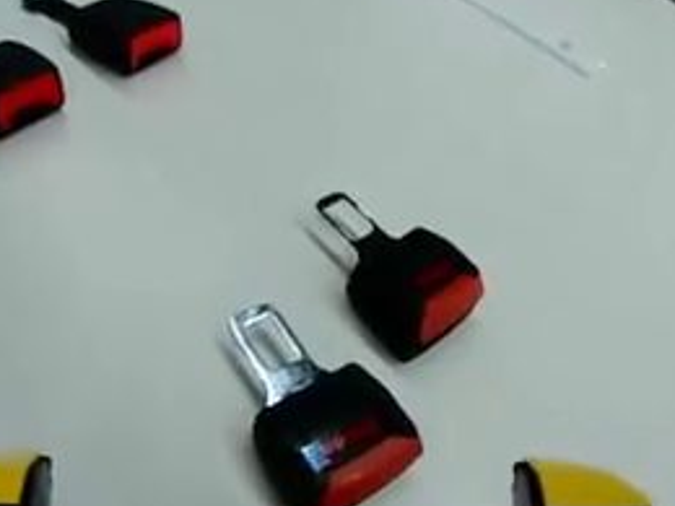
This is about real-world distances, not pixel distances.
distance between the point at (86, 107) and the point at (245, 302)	0.161 m.
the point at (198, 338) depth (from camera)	0.220 m.
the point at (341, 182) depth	0.297 m.
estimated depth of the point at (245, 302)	0.236 m.
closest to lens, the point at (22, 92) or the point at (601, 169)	The point at (22, 92).
